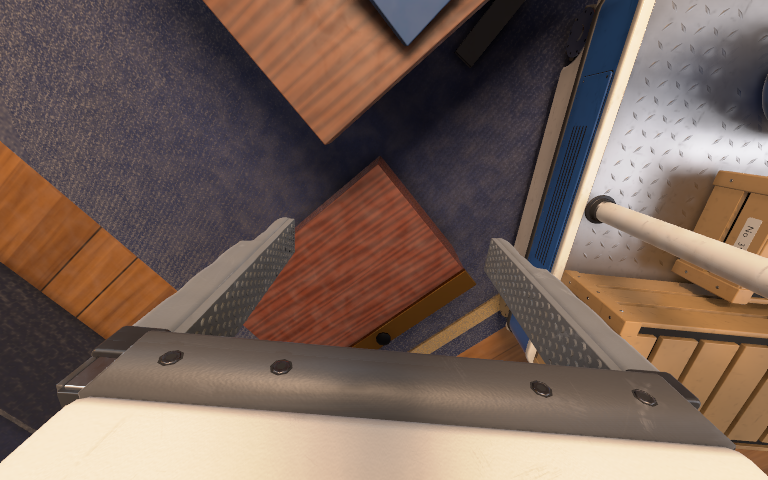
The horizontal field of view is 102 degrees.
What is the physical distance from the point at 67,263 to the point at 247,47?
1.074 metres

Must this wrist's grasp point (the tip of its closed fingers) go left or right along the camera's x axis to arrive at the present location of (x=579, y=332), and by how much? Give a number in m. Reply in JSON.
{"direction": "right", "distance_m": 0.066}

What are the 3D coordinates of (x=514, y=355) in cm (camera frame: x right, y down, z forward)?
(46.2, 40.9, 110.1)

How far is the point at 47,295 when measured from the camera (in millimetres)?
1039

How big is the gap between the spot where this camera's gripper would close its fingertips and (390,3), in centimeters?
31.8

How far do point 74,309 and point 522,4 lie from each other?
1626 millimetres

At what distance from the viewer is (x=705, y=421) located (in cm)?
6.6

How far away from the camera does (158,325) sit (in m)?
0.093

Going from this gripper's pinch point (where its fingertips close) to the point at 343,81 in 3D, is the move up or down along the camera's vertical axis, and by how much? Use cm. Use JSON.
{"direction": "up", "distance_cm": 21.7}

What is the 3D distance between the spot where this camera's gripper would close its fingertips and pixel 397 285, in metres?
0.585

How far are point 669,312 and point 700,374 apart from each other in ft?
0.384

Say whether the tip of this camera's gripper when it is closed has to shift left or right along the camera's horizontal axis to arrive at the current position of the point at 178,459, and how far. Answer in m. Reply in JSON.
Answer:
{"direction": "left", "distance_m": 0.037}

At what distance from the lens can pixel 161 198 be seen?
3.001 ft

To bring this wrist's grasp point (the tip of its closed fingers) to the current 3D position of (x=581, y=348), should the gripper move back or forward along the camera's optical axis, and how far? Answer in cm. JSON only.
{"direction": "back", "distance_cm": 10.0}

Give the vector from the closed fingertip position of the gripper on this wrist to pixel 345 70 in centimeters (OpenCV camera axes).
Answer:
(-5.7, -23.0, 20.7)

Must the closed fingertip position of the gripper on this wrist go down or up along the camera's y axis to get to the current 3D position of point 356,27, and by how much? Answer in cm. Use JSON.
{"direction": "up", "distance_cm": 27.5}

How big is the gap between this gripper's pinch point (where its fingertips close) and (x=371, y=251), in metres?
0.544

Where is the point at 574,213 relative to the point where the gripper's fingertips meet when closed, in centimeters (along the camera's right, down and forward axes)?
(38.6, -5.8, 43.0)

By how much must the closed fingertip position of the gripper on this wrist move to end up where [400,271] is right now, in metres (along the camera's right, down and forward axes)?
(0.036, 0.075, 0.560)

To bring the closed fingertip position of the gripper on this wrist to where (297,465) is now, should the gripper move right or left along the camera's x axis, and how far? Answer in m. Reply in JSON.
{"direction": "left", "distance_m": 0.019}
